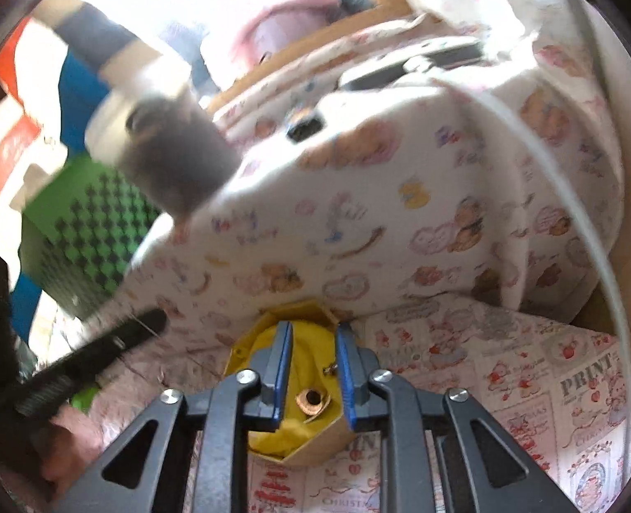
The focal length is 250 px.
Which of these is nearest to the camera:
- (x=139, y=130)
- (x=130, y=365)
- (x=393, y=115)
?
(x=393, y=115)

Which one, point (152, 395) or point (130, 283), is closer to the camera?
point (130, 283)

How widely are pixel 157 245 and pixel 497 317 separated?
0.260 metres

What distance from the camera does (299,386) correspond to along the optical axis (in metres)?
0.171

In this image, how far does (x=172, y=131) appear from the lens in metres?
0.128

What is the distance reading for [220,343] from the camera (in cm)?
26.2

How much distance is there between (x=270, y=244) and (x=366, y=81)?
4.41 inches

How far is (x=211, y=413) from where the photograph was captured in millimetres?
58

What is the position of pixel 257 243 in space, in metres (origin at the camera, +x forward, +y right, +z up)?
(0.147, -0.034, 0.008)

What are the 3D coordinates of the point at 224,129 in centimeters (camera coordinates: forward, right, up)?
(20.4, -8.5, 11.9)

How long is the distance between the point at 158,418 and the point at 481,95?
0.535ft

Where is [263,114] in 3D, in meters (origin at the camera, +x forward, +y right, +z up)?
(0.191, -0.044, 0.123)

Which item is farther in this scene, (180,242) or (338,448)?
(180,242)

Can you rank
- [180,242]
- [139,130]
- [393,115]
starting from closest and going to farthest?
[393,115], [139,130], [180,242]

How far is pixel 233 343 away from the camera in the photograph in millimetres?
257

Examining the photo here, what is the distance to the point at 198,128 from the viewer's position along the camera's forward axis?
0.139 meters

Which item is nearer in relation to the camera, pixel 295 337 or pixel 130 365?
pixel 295 337

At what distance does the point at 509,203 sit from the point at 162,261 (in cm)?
23.3

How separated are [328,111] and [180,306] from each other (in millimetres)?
204

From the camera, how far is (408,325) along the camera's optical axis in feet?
0.590

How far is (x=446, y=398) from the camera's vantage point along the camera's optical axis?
0.062 metres

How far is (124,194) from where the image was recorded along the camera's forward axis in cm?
21.7

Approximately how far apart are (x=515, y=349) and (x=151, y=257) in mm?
282
